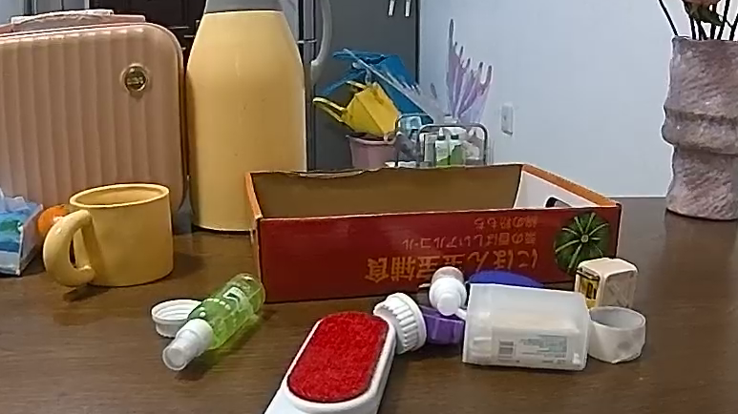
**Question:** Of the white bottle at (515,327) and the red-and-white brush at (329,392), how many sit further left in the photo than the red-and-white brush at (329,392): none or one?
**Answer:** None

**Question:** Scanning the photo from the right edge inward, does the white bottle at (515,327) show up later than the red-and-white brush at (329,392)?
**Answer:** No

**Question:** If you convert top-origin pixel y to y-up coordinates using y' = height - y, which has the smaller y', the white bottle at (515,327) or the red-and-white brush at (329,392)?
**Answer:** The red-and-white brush

